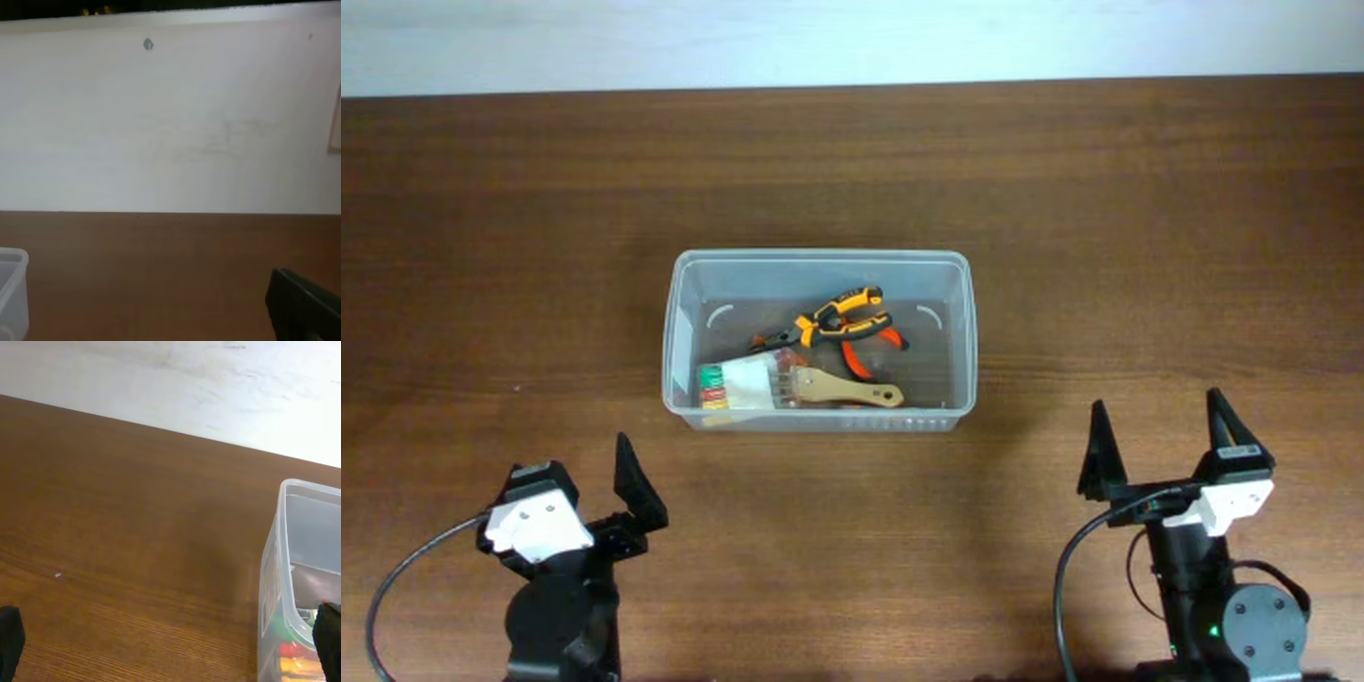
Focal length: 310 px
### Does the gap between the lens and the white wall at (102, 124) exceed 1 m? (Y/N)
N

### depth from camera for pixel (52, 79)
Answer in m. Reply in plain English.
0.558 m from the camera.

### Estimate how far from the lens pixel (124, 242) is. Answer in m. Reply in plain English.
The camera is 0.547 m from pixel (124, 242).

### please estimate depth for pixel (279, 126)
Answer in m. Reply in plain English.
The depth is 0.615 m.

### How far is pixel (23, 188) from where the picture was taken? Answer in m. Reply in plain English.
It's roughly 0.623 m from the lens.

### Could you estimate how far pixel (28, 95) is from the camera? Answer in m. Reply in plain English.
0.563 m, roughly.

### What's the 3D distance the white wall at (102, 124) to pixel (124, 242)? Answer in m. Reply in plain English.
Around 0.229 m.

### Tell me the distance from the viewpoint to pixel (266, 241). Answer in m. Reply in plain English.
The depth is 0.573 m.

